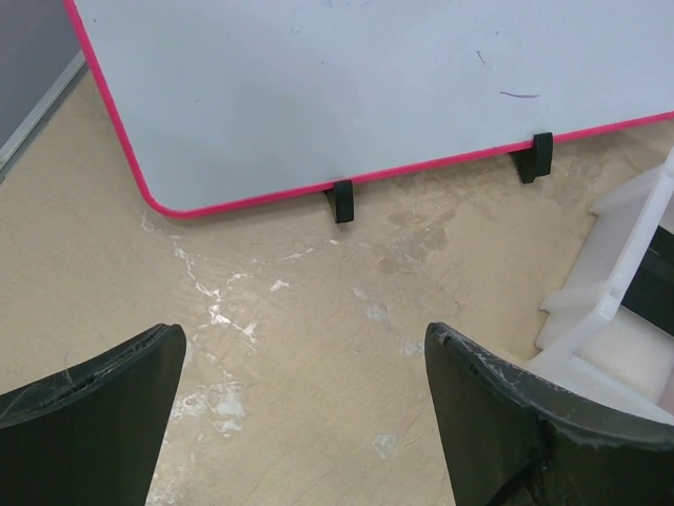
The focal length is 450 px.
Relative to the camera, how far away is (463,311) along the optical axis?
0.337 metres

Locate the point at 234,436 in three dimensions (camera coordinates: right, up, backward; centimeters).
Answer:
(-7.0, -12.6, -30.5)

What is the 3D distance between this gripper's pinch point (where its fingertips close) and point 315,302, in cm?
18.2

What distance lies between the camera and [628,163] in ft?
1.227

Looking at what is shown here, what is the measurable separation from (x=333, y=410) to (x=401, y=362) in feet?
0.195

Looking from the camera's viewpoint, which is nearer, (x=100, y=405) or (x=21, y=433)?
(x=21, y=433)

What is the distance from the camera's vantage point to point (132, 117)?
27.2cm

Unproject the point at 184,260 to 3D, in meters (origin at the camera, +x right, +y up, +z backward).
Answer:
(-0.111, -0.006, -0.327)

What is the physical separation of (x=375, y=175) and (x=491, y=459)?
25.0 cm

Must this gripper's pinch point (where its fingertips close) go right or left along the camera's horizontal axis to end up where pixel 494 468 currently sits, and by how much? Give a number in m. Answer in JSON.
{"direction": "right", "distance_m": 0.043}

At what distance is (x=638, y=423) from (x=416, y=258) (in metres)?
0.272

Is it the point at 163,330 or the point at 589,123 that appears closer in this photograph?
the point at 163,330

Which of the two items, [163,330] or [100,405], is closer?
[100,405]

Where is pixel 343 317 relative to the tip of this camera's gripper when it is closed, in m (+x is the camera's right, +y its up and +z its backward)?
(0.016, -0.021, -0.181)

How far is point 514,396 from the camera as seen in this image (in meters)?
0.085

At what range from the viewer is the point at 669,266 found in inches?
13.45

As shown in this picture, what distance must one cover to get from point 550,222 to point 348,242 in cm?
16.1

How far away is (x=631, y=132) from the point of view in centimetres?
38.0

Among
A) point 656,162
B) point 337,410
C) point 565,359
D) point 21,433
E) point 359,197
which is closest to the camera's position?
point 21,433

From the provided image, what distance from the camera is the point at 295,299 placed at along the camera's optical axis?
32.8cm

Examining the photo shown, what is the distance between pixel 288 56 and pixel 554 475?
0.852 feet

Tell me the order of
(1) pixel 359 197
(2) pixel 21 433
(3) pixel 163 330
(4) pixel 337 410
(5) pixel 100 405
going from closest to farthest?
(2) pixel 21 433
(5) pixel 100 405
(3) pixel 163 330
(4) pixel 337 410
(1) pixel 359 197

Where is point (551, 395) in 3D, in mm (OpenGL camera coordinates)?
(41, -27, -86)

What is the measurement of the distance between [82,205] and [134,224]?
41 mm

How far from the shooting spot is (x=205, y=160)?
0.968 ft

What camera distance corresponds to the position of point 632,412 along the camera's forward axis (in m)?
0.292

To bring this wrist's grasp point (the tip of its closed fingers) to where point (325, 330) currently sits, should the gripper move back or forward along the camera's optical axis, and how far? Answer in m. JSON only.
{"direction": "forward", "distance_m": 0.178}
